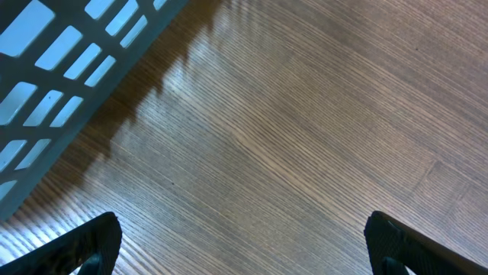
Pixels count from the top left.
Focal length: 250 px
Q: Quick one: fingertip distance to the grey basket at pixel (75, 42) (meters)?
A: 0.140 m
